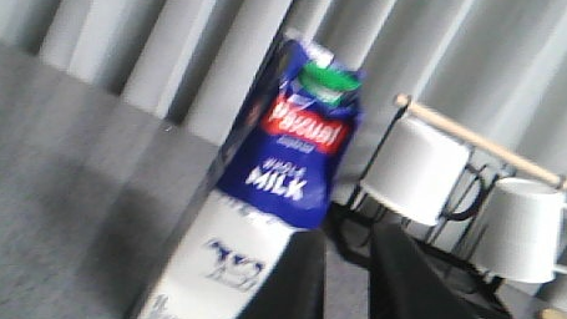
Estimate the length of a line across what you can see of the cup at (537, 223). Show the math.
True size ≈ 10.9 cm
Opposite edges: (519, 281), (549, 187)
Size in the image = √((549 - 519)² + (281 - 187)²) = 99 px
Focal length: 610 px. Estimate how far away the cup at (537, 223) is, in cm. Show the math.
Depth = focal length × true size / size in the image = 610 × 10.9 / 99 = 67.2 cm
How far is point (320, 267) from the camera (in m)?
0.10
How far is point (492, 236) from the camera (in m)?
0.69
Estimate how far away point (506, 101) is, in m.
0.83
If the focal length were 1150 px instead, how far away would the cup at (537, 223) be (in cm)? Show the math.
Depth = focal length × true size / size in the image = 1150 × 10.9 / 99 = 126.6 cm
